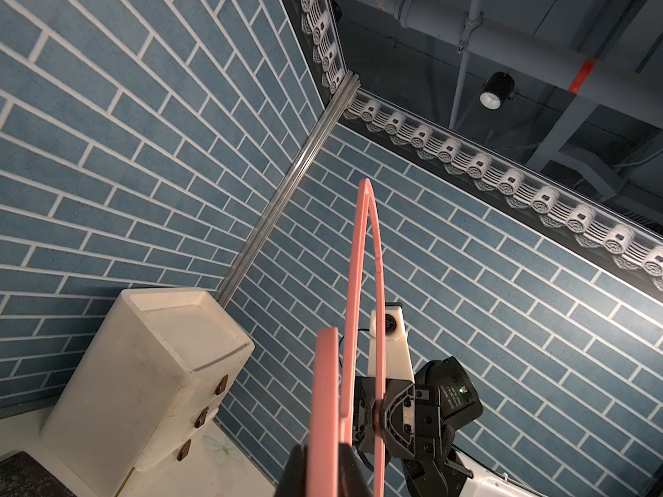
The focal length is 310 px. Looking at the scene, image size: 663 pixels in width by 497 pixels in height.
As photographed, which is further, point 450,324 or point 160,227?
point 450,324

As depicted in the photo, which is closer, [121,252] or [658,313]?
[121,252]

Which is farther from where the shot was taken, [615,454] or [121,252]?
[615,454]

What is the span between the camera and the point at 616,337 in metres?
0.649

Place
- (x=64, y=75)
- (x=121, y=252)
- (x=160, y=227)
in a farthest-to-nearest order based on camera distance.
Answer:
1. (x=160, y=227)
2. (x=121, y=252)
3. (x=64, y=75)

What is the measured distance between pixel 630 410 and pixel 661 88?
1.743 meters

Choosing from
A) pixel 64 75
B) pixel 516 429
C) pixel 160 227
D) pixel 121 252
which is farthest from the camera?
pixel 516 429

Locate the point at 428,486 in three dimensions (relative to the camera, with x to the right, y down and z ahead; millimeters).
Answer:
(112, 260, 342)

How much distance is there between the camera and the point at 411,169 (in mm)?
811

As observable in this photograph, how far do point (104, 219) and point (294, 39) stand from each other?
0.490m

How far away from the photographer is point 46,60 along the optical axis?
1.176ft

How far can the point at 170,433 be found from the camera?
488 millimetres

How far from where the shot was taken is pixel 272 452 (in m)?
0.799

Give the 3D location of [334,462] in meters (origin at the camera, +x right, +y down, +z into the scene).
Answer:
(0.000, 0.047, 0.068)

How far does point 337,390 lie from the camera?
78mm

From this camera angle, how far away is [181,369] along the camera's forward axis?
1.511ft

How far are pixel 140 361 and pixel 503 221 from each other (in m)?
0.786

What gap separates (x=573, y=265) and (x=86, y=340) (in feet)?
3.381

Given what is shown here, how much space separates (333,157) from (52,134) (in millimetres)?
612

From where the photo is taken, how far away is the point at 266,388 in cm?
83.0

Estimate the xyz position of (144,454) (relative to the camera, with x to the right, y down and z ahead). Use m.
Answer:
(-0.302, 0.311, 0.459)

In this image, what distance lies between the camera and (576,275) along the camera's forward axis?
2.238ft

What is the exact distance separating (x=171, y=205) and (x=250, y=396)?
1.753 ft
